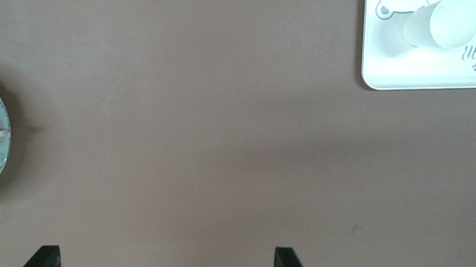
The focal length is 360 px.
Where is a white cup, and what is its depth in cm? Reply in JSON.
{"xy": [445, 23], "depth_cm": 52.2}
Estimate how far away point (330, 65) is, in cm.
61.1
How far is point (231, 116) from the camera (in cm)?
61.9
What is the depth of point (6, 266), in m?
0.648
